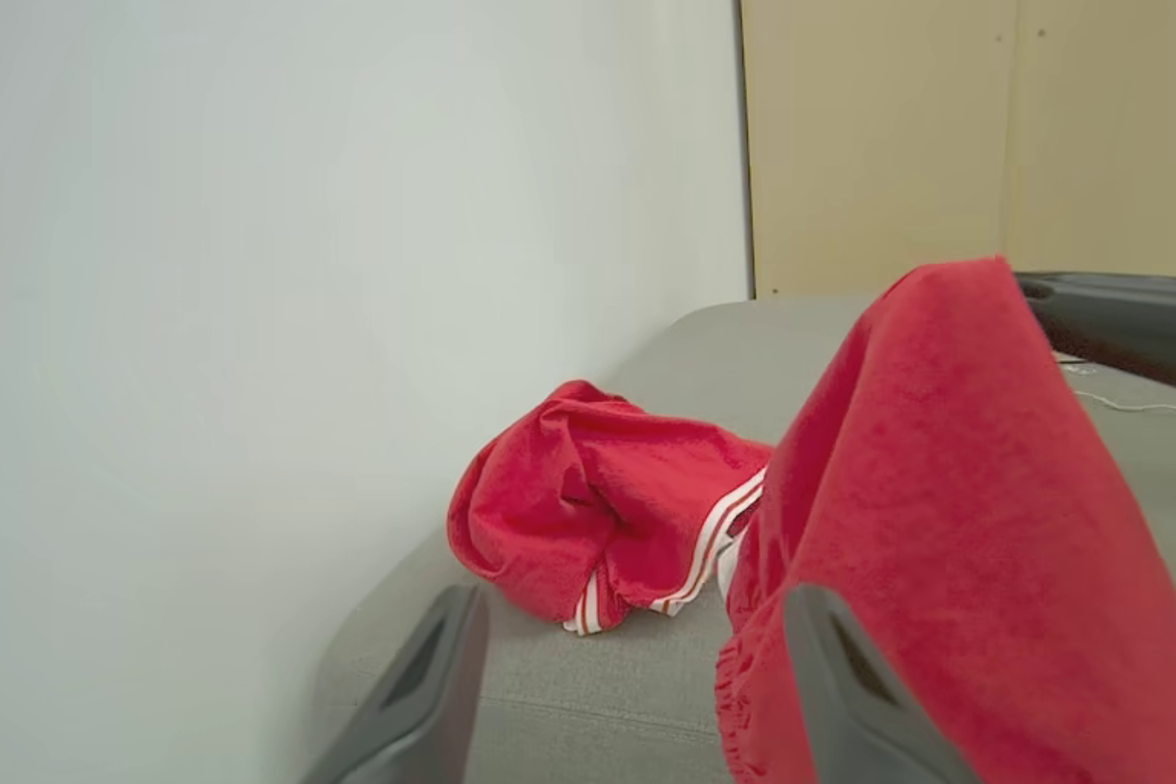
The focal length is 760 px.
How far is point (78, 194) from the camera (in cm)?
42.9
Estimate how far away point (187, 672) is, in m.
0.518
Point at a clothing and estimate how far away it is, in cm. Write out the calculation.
Location: (607, 493)
Endpoints: (472, 462), (714, 556)
Size in pixels = √((714 - 472)² + (556 - 462)²) = 260 px
Physical size ≈ 17.2 cm
Depth = focal length × physical size / size in pixels = 760 × 17.2 / 260 = 50.3 cm
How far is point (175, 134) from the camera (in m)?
0.483
